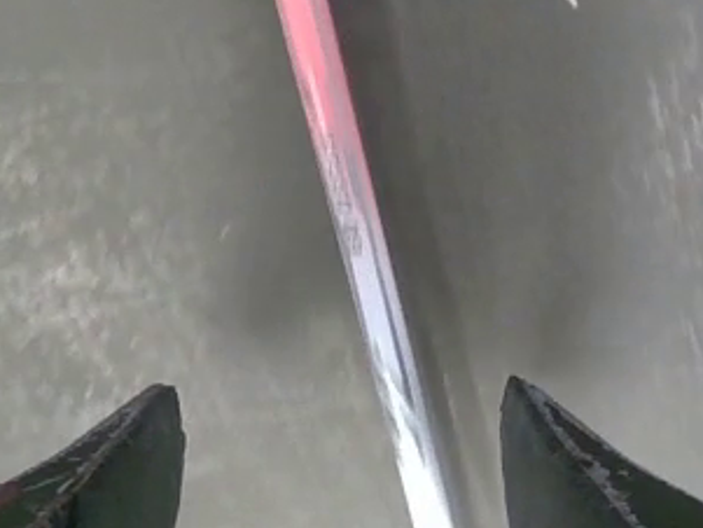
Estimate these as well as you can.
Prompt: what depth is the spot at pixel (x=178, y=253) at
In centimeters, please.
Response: Depth: 15.8 cm.

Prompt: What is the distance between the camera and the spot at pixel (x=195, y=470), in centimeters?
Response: 17.7 cm or so.

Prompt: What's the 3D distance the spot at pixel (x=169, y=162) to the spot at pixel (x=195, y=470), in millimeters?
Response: My estimate is 62 mm.

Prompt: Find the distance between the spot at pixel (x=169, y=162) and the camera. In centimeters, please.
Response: I'd estimate 15.1 cm.

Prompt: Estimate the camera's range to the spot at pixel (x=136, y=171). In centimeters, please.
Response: Close to 15.3 cm.

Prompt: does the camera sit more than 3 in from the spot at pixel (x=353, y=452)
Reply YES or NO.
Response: YES.

